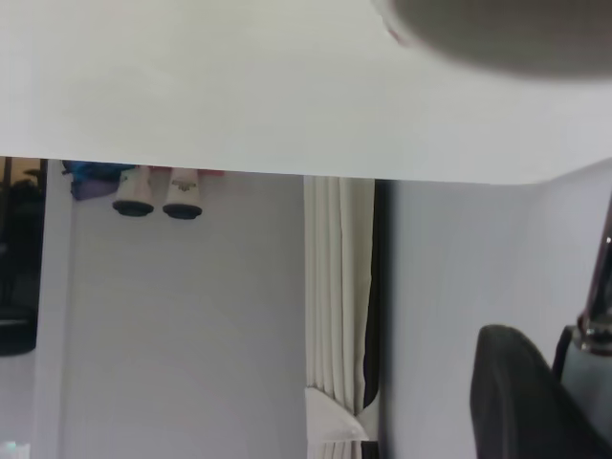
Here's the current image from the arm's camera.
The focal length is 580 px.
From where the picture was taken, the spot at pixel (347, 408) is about 4.1ft away.
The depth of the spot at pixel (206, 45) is 1.1ft.
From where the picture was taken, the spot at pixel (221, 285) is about 4.9ft away.
